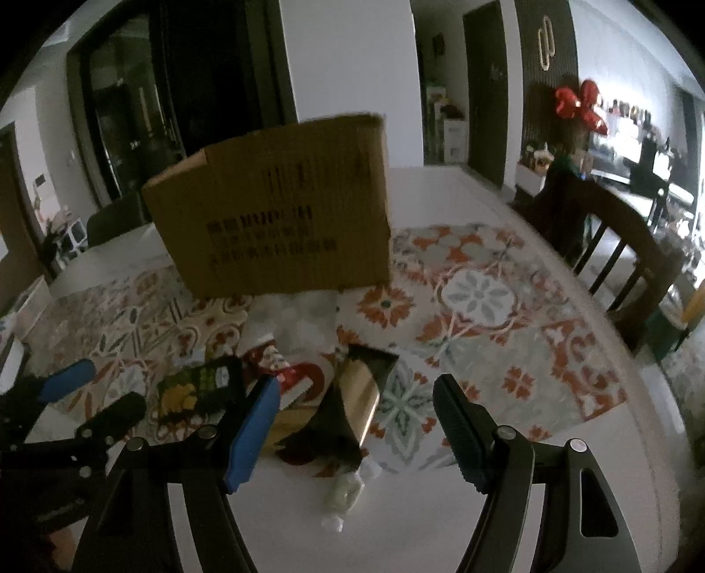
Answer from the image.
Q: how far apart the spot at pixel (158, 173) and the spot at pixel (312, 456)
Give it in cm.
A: Straight line: 185.6 cm.
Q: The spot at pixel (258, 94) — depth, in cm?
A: The spot at pixel (258, 94) sits about 103.6 cm away.
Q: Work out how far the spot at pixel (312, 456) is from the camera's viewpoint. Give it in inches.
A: About 6.0 in from the camera.
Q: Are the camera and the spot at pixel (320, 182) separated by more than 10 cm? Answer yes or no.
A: yes
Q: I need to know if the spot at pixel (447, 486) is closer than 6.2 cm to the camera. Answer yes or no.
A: no
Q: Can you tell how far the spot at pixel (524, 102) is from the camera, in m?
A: Maybe 1.425 m.
